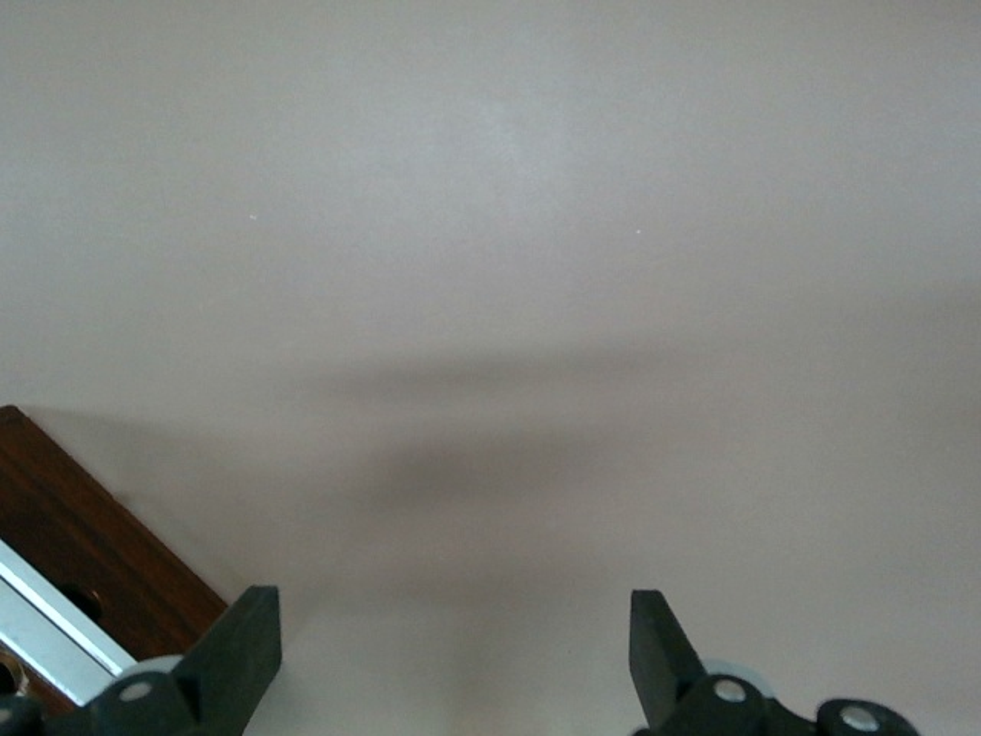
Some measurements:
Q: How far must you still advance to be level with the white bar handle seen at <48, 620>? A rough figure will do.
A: 23 cm
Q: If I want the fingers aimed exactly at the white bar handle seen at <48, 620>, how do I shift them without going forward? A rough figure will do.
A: left 30 cm and down 16 cm
